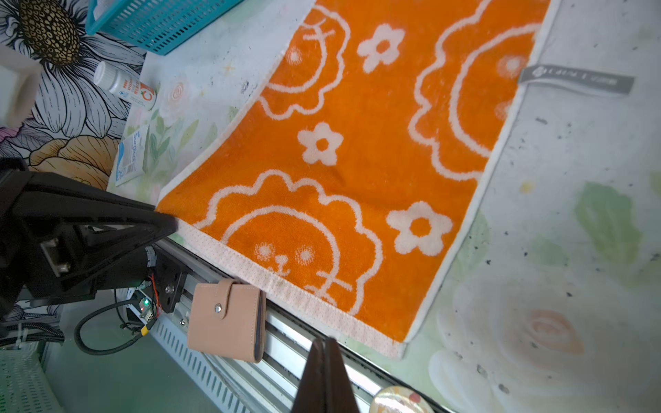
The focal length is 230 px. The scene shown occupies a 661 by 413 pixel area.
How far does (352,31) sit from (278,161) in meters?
0.163

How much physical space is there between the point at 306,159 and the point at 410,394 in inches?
9.02

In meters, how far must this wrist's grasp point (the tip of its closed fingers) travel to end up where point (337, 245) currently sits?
0.141

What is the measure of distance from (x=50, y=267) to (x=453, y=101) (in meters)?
0.322

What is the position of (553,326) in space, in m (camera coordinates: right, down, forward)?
(0.156, 0.068, 0.157)

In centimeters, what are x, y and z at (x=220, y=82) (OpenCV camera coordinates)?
(-16.7, -20.6, 37.3)

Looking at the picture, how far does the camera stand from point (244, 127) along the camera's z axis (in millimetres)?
307

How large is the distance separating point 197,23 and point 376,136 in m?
0.405

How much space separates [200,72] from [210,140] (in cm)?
13.6

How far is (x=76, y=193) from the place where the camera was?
15.8 centimetres

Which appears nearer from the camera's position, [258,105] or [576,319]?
[576,319]

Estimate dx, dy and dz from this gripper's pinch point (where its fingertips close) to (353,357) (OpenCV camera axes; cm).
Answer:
(2.9, 7.3, 12.6)

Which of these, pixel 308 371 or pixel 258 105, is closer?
pixel 308 371

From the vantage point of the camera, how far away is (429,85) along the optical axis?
217mm

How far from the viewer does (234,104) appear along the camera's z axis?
0.349 meters

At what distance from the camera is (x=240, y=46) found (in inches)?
14.27

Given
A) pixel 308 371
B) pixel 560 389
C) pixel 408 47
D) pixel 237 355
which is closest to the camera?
pixel 308 371

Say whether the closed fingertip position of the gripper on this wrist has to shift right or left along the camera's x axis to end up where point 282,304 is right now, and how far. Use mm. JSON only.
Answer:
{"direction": "left", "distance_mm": 45}

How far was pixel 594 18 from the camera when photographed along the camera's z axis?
170 millimetres

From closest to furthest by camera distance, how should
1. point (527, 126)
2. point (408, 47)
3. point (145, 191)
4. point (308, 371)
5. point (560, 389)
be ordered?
point (308, 371) → point (560, 389) → point (527, 126) → point (408, 47) → point (145, 191)

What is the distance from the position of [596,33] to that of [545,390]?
0.239 m

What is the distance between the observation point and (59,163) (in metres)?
0.489

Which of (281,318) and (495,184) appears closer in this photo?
(495,184)

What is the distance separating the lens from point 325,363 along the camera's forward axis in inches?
2.99

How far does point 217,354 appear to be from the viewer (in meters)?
0.270

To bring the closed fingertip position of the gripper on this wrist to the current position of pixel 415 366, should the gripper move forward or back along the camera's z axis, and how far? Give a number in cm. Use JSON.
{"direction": "forward", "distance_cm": 9.8}

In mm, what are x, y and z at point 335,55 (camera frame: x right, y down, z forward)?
(13, -178, 270)
